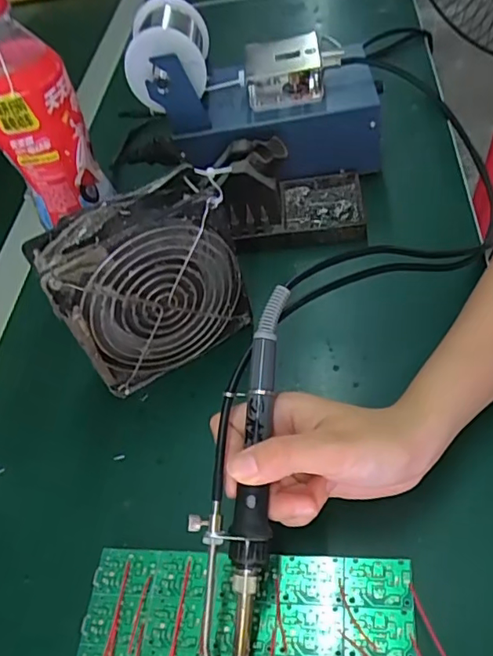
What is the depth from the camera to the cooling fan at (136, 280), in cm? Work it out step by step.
Edges: (40, 286), (221, 188)
Real size parallel to the image plane: about 14.2 cm
Apparent size = sqrt((221 - 40)^2 + (286 - 188)^2) = 206 px
Focal length: about 550 px
Depth = focal length * real size / apparent size = 550 * 14.2 / 206 = 37.9 cm
